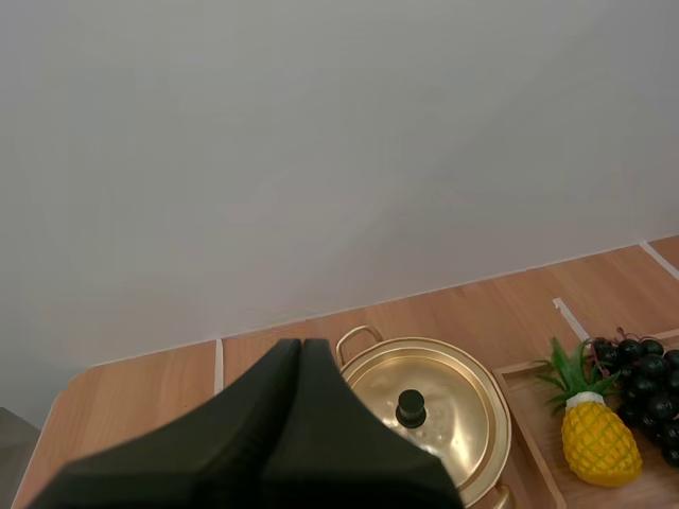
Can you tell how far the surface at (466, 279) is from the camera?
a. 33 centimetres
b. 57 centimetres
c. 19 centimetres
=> b.
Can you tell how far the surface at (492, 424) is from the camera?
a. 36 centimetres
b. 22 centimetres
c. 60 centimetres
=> a.
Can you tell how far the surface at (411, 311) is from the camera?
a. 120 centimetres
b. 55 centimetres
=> b.
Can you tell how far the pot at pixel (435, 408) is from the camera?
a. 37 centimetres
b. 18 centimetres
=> a.
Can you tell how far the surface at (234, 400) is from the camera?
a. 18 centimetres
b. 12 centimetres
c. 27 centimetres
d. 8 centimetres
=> d.
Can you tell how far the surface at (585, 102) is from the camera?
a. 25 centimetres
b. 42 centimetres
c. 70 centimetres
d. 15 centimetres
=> b.
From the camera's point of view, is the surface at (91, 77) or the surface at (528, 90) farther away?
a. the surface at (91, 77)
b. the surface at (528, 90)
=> b.
